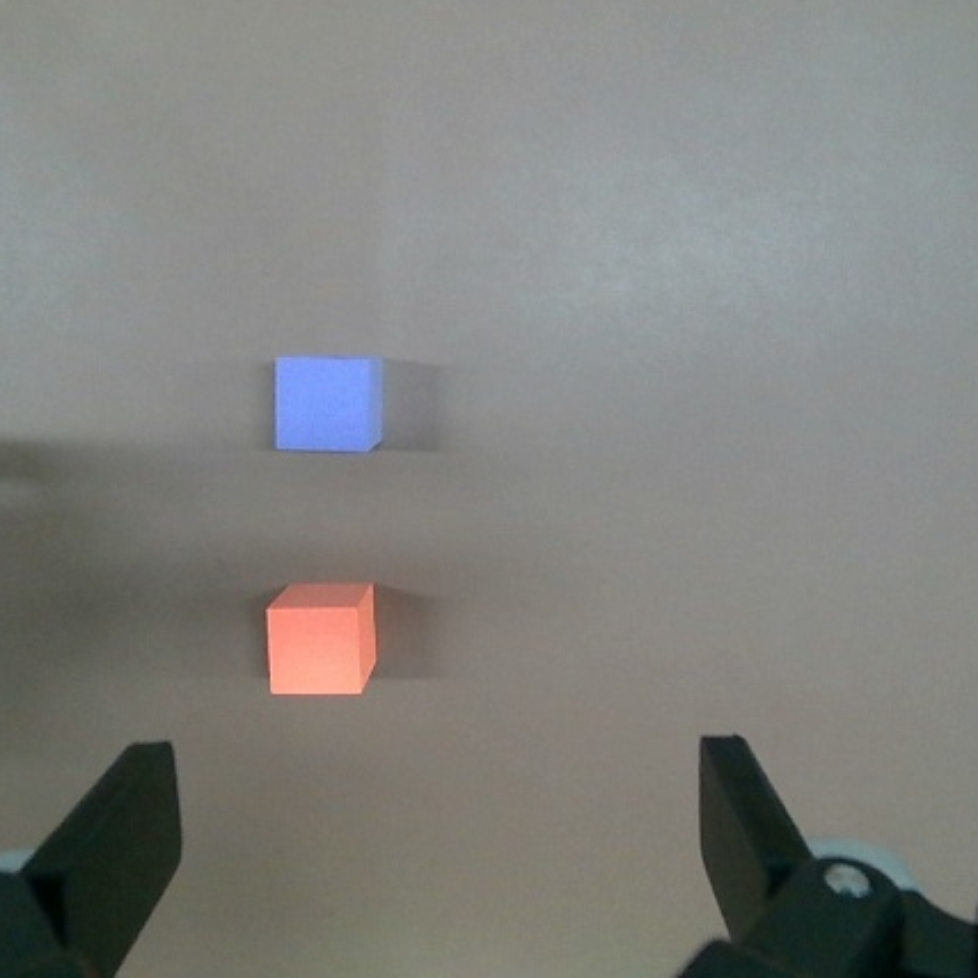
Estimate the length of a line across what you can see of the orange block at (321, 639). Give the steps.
Actual size ~ 7.4 cm
Edge pixels: (321, 585), (321, 692)
Size in pixels = 692 - 585 = 107 px
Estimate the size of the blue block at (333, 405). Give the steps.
Actual size ~ 6.8 cm
Edge pixels: (275, 405), (381, 405)
Size in pixels = 381 - 275 = 106 px
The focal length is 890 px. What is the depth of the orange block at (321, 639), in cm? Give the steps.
Depth = focal length * actual size / size in pixels = 890 * 7.4 / 107 = 61.6 cm
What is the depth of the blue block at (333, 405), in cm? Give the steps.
Depth = focal length * actual size / size in pixels = 890 * 6.8 / 106 = 57.1 cm
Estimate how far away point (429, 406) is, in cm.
63.6
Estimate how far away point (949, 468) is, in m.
0.625
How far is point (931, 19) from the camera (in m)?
0.589
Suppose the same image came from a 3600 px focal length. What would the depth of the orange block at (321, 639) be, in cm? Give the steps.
Depth = focal length * actual size / size in pixels = 3600 * 7.4 / 107 = 249.0 cm
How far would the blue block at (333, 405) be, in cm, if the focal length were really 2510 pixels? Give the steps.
Depth = focal length * actual size / size in pixels = 2510 * 6.8 / 106 = 161.0 cm
